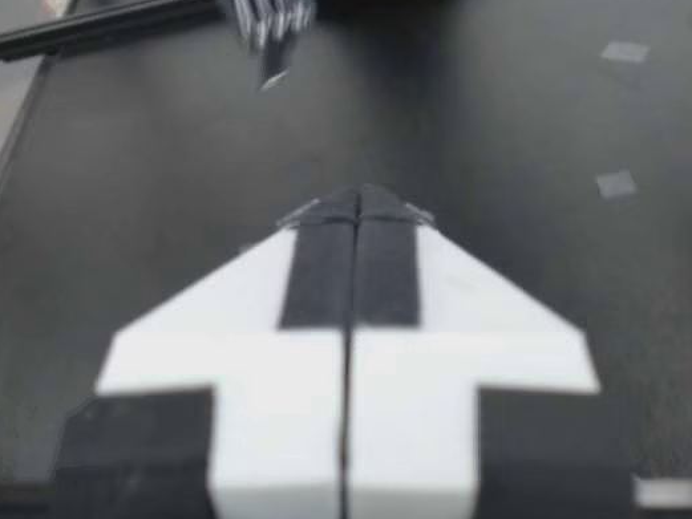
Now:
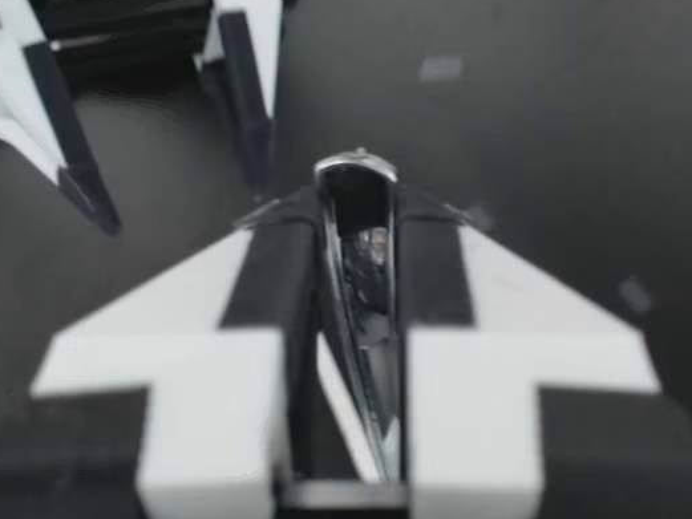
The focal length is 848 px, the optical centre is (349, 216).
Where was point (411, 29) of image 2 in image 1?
[604, 16]
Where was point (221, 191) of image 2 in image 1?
[381, 104]
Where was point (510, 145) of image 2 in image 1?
[674, 128]
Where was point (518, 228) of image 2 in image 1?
[661, 196]
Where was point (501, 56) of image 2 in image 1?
[688, 55]
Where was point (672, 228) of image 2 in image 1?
out of view
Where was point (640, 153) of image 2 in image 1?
out of view
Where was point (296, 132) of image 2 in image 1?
[468, 73]
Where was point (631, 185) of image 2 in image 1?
out of view
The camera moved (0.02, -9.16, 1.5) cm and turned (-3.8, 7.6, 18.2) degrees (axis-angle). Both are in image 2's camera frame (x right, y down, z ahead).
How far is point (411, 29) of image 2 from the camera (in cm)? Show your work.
In image 1: (604, 16)
Lens distortion: small
Without the rotation = (604, 16) rotated by (3.8, -7.6, -18.2) degrees = (408, -90)
Shift in y = -90 - 29 = -119 px
Pixels from centre = -90 - 216 = -306 px
Depth = (focal length · move down - pixels from centre · move ahead) / shift = (848 · (-9.16) - (-306) · 1.5) / (-119) = (-7767.68 - (-459)) / (-119) = -7308.68 / (-119) = 61.4 cm
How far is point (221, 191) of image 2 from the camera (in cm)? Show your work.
In image 1: (381, 104)
Lens distortion: small
Without the rotation = (381, 104) rotated by (3.8, -7.6, -18.2) degrees = (224, 60)
Shift in y = 60 - 191 = -131 px
Pixels from centre = 60 - 216 = -156 px
Depth = (focal length · move down - pixels from centre · move ahead) / shift = (848 · (-9.16) - (-156) · 1.5) / (-131) = (-7767.68 - (-234)) / (-131) = -7533.68 / (-131) = 57.5 cm
